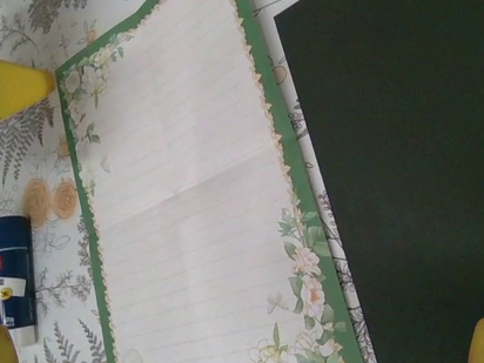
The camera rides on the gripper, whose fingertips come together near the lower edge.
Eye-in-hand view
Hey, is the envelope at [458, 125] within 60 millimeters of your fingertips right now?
No
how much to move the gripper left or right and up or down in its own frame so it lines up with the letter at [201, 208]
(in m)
0.020 left, 0.052 down
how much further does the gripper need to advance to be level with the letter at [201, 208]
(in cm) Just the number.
14.8
